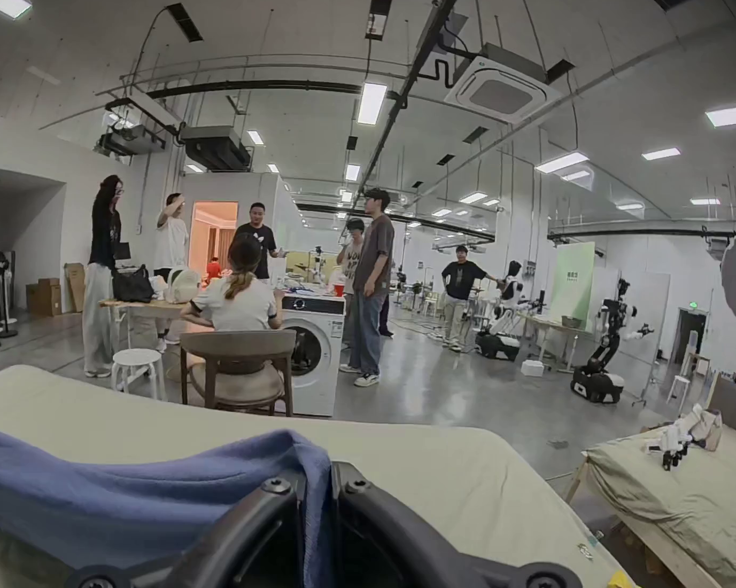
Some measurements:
How much farther the surface at 442,136 is than the surface at 184,271 from the camera: six hundred twenty-seven centimetres.
The segment joining the surface at 184,271 and the surface at 559,145 has a length of eight hundred ninety-two centimetres.
Relative to the surface at 559,145, the surface at 291,123 is further back by one hundred thirteen centimetres.
The Euclidean distance from the surface at 291,123 to the surface at 506,189 measures five hundred ninety-nine centimetres.
Looking through the camera, the surface at 506,189 is about six hundred seventy-three centimetres away.
